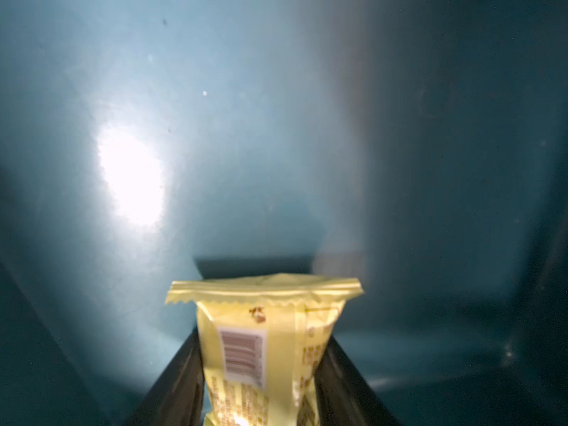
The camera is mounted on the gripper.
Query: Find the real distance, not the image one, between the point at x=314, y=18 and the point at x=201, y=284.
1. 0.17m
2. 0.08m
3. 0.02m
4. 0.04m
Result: 2. 0.08m
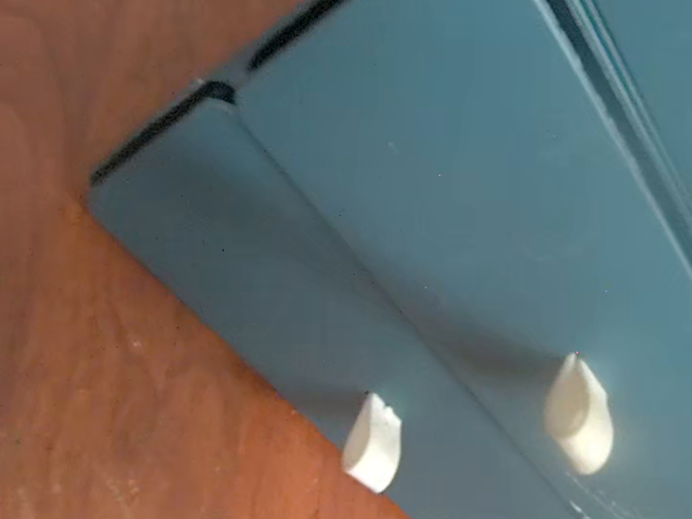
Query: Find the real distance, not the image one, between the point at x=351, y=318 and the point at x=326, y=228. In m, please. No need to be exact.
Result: 0.03m
